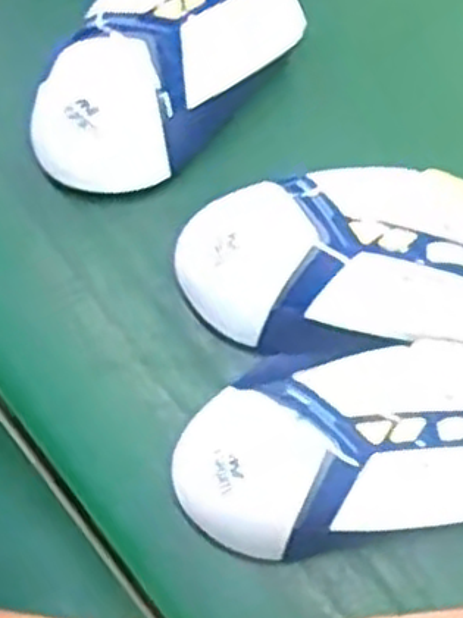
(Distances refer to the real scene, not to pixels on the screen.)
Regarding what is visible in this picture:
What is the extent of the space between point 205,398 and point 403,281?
86mm

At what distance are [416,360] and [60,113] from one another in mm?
165

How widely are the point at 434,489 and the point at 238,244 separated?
112 mm

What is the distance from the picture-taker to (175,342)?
1.196 feet

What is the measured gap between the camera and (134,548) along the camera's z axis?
1.117ft

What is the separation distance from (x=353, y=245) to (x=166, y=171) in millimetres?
92

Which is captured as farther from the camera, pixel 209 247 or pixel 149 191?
pixel 149 191

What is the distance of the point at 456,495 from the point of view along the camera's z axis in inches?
12.45

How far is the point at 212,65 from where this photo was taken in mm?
378

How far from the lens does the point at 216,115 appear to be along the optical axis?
1.268ft

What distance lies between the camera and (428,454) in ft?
1.026

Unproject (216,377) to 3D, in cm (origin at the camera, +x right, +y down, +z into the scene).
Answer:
(-0.6, 2.6, 35.8)

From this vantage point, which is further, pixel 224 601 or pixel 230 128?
pixel 230 128

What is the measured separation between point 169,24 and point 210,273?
0.098 metres

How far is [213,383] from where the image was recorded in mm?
358

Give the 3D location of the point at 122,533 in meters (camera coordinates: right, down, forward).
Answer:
(-0.041, 0.083, 0.344)

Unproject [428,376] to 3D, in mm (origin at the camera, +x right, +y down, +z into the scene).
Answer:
(69, 24, 329)

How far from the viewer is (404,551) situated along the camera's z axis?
1.097 ft

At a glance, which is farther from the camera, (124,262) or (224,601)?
(124,262)

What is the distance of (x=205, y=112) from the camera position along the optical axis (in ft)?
1.255

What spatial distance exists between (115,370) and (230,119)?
0.111 meters
